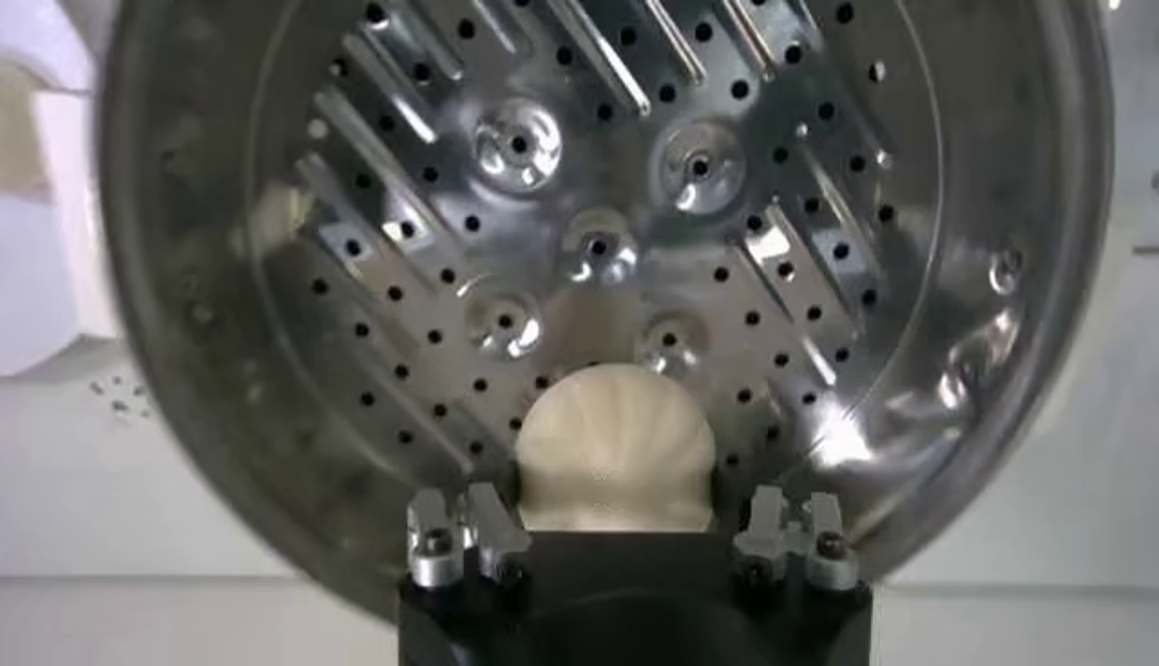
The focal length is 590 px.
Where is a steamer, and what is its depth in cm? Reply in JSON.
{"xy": [580, 183], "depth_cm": 23.0}
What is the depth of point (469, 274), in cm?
24.4
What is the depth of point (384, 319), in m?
0.25
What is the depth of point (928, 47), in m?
0.21
